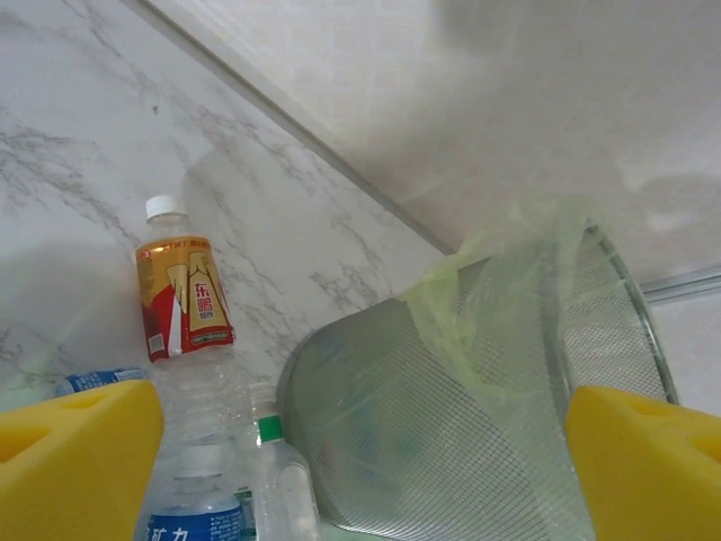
camera to the surface at 653,362 distance pls
Give it in mm.
Answer:
403mm
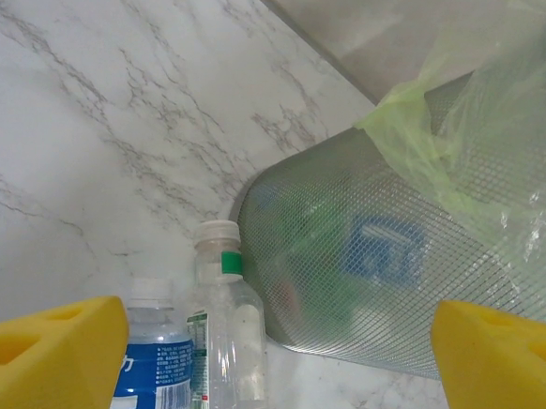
camera to the surface at 44,143 distance pls
Give it in mm.
Answer:
267mm
